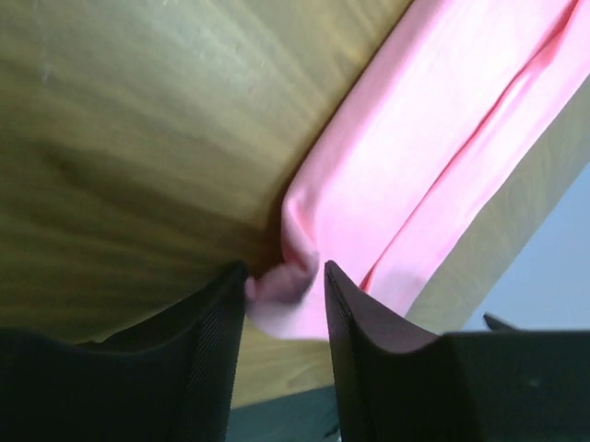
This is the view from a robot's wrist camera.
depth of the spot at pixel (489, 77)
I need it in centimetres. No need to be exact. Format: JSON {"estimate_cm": 21}
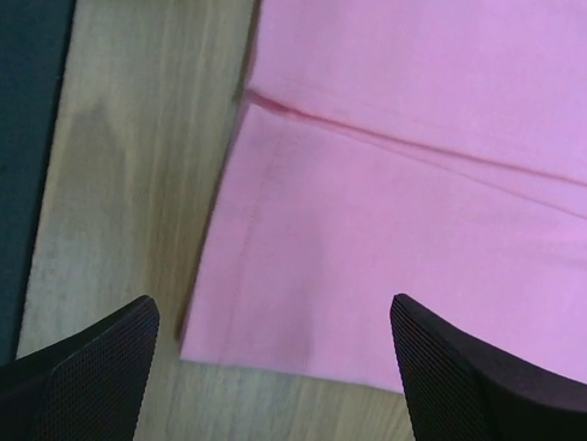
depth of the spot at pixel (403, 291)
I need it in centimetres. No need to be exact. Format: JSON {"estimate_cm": 22}
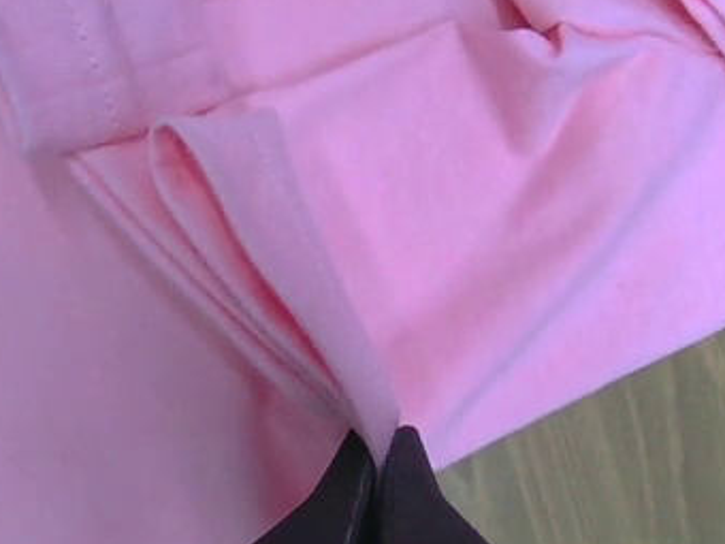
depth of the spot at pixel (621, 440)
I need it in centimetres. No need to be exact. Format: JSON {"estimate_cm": 23}
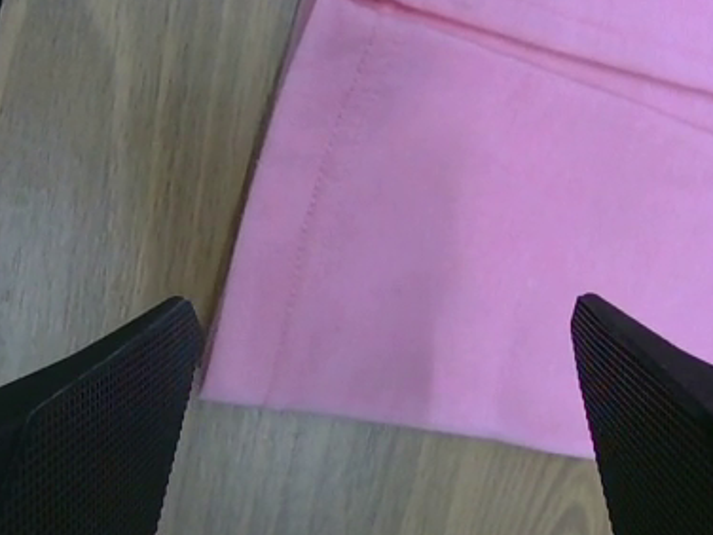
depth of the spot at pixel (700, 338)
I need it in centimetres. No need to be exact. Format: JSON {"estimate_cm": 23}
